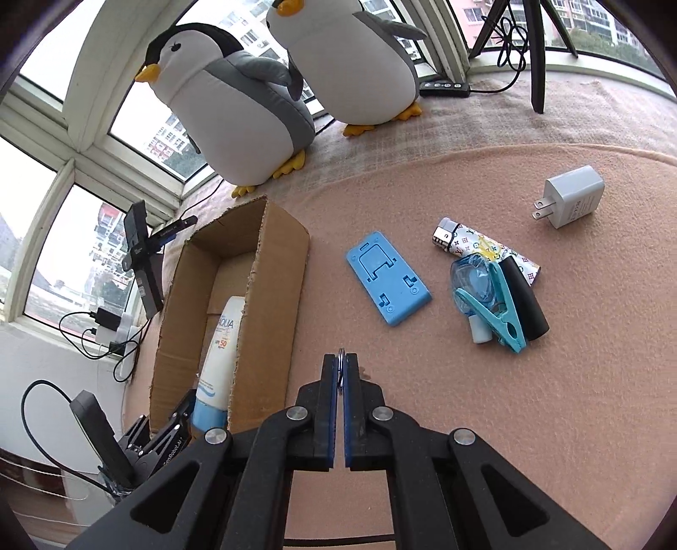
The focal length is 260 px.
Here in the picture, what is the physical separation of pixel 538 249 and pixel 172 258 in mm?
599

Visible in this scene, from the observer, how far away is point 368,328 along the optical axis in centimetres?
19.3

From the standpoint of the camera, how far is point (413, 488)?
0.047 meters

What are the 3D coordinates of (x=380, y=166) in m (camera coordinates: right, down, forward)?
(0.042, -0.133, 0.247)

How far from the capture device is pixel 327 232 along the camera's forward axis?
0.248 metres

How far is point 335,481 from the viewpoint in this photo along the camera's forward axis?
16.1 centimetres

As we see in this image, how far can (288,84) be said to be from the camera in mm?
226

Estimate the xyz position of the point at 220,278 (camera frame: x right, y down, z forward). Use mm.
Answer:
(-155, -20, 315)

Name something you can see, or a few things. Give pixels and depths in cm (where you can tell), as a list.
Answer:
- tripod (538, 50)
- white charger plug (571, 196)
- correction tape (472, 283): 14.7 cm
- patterned lighter (486, 248): 15.4 cm
- blue phone stand (387, 281): 19.0 cm
- teal clothes peg (495, 311): 13.5 cm

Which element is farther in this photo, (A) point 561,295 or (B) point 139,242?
(B) point 139,242

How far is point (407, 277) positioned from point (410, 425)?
0.419 feet

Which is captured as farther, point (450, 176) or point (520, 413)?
point (450, 176)

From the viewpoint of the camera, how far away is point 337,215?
25.0 cm

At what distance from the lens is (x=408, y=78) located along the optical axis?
0.207 metres

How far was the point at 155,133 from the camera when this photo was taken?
1.315 feet

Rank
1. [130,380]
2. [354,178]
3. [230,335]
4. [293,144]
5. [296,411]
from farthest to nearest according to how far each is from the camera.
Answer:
[130,380], [293,144], [354,178], [230,335], [296,411]

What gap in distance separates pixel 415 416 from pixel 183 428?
215mm

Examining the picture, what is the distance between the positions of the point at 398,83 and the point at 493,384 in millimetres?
295
